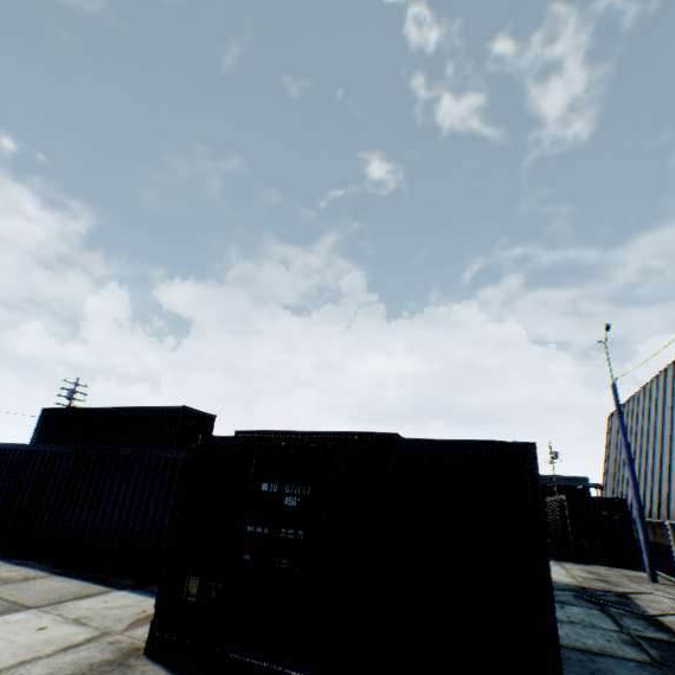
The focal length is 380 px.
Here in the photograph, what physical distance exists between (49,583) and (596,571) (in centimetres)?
1919

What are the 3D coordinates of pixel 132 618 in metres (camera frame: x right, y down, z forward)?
(-3.55, 4.88, 6.53)

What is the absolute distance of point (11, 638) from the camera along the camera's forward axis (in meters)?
5.42

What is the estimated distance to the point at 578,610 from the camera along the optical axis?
9340 mm

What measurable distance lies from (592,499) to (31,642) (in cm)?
2221

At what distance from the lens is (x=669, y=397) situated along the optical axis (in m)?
22.8

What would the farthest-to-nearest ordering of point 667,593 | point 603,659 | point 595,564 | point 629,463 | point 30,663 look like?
point 595,564 → point 629,463 → point 667,593 → point 603,659 → point 30,663

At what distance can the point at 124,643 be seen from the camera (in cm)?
555

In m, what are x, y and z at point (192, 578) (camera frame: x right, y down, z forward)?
(-2.11, 3.51, 5.49)

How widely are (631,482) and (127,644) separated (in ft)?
60.0

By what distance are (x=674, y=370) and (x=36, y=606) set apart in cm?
3078

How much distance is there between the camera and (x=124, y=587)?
828cm

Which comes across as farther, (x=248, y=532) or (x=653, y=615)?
(x=653, y=615)

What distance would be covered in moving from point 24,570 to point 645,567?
20.4 meters

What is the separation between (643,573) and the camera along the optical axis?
16.1 meters

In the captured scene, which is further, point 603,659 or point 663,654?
point 663,654

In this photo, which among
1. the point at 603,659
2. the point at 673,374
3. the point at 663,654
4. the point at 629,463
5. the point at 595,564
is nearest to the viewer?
the point at 603,659

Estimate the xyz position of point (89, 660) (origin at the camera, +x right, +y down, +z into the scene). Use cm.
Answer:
(-327, 426, 497)

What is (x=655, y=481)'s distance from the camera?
23.3m

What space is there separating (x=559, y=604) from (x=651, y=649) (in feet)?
9.85

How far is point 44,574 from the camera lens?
8.81m

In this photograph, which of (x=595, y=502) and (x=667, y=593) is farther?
(x=595, y=502)

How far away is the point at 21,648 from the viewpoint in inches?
203
